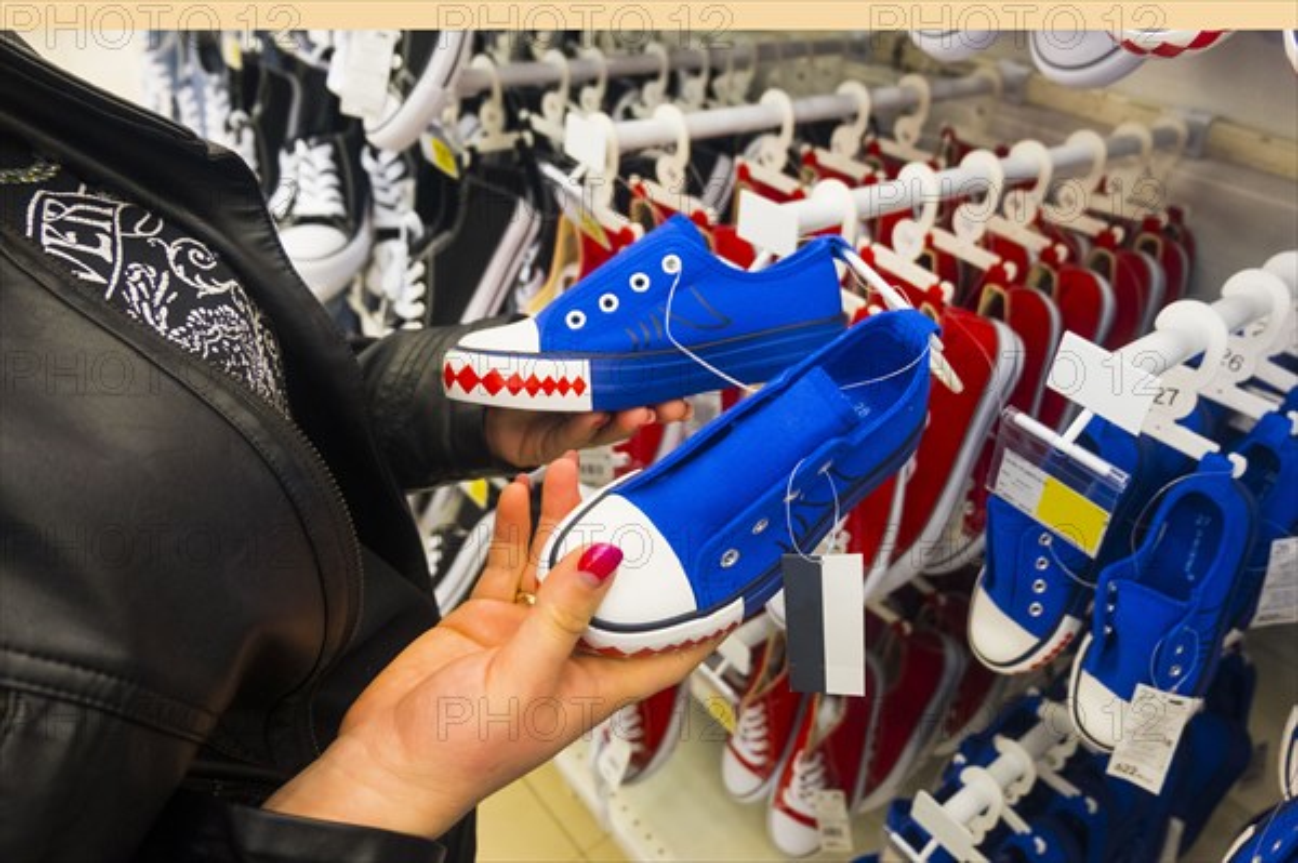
Do you know how wide the white toe cap at (639, 567) is?
Options: 30 mm | 58 mm
58 mm
Compare the depth of the white plastic hanger at (1188, 381) and the red sneaker at (762, 727). Which is farther?
Options: the red sneaker | the white plastic hanger
the red sneaker
For the log: distance between the white toe cap at (639, 567) and the jacket sleeve at (425, 409)?
Options: 273 mm | 155 mm
155 mm
Need the closer of the jacket sleeve at (425, 409) and the white toe cap at (639, 567) to the camera.
Options: the jacket sleeve | the white toe cap
the white toe cap
